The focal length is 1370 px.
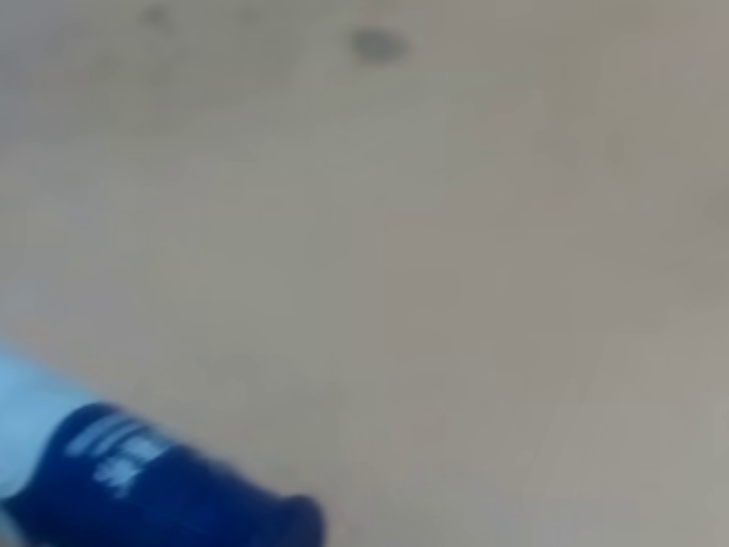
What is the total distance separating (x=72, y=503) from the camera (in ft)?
1.232

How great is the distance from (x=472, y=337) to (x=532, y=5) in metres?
0.160

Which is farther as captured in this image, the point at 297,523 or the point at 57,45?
the point at 57,45

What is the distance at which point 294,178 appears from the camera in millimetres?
500

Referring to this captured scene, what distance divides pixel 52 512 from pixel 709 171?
249 millimetres

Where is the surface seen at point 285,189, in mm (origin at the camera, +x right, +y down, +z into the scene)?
(-28, -30, 497)

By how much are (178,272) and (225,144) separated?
0.195 feet

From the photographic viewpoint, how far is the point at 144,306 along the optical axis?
473mm

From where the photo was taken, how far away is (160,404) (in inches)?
17.58

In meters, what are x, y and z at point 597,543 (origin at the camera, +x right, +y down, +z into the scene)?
(0.068, 0.079, 0.396)

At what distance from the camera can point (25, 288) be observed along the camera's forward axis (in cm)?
48.3

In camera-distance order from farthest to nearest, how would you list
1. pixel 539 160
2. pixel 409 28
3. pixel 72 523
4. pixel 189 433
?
pixel 409 28
pixel 539 160
pixel 189 433
pixel 72 523

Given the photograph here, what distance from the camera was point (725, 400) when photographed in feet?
1.378

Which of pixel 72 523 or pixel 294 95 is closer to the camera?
pixel 72 523

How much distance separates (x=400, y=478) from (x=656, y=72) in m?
0.192

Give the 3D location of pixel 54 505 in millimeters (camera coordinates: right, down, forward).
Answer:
(-82, 62, 378)

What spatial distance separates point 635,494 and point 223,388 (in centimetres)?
13.6

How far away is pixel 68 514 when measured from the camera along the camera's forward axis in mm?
375

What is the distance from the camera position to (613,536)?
1.301ft

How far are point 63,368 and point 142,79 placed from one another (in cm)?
13.2

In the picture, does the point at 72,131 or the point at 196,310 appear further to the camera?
the point at 72,131

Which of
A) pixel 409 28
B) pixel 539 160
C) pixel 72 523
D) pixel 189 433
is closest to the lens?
pixel 72 523

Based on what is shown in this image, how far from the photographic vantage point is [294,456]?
0.428 metres
